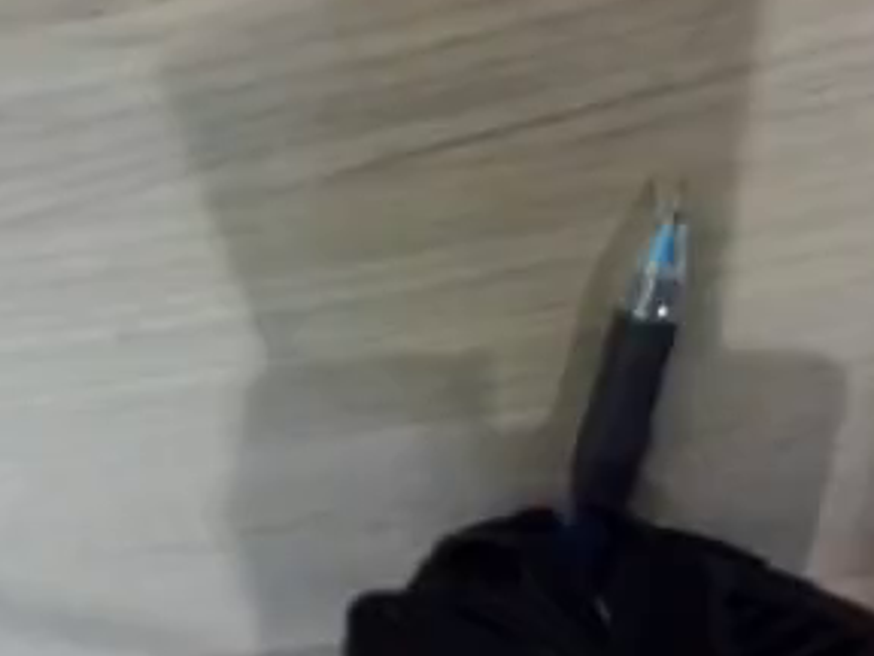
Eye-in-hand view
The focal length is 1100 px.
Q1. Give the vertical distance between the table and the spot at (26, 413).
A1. Approximately 0.0 centimeters.

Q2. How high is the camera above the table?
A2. Approximately 17.8 centimeters.

